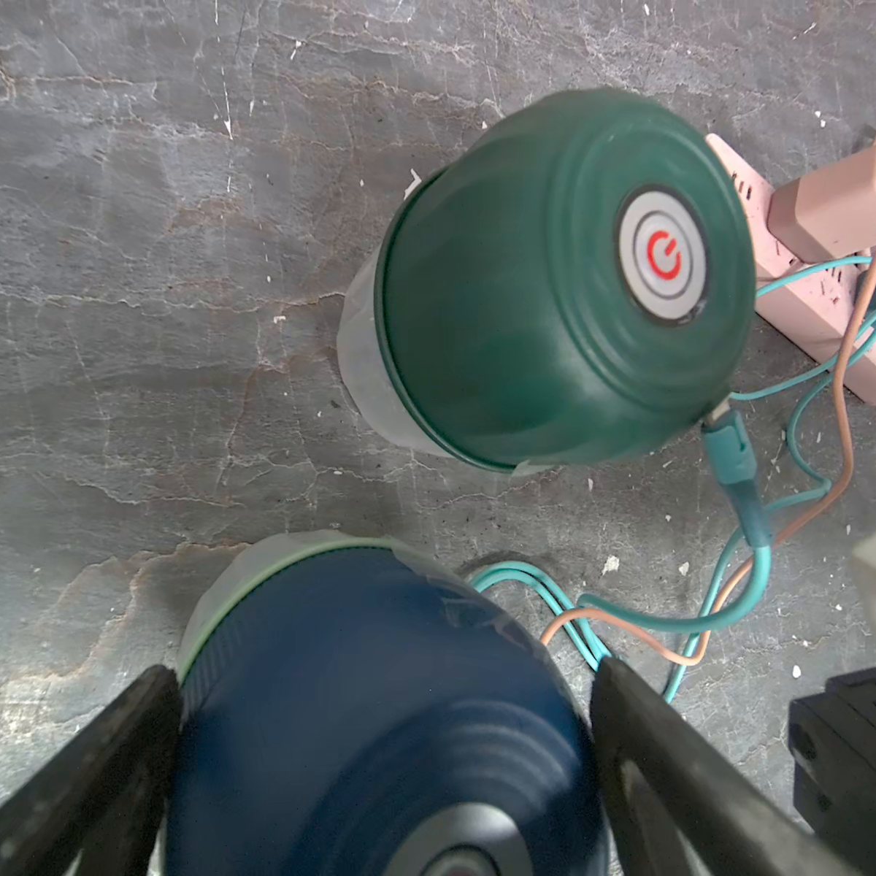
The lateral and vertical move bringing the gripper in line with the pink power strip near (805,308) is 0.235 m to the right and 0.016 m up.
The approach depth from the fingertips to the pink power strip near (805,308) is about 0.206 m.
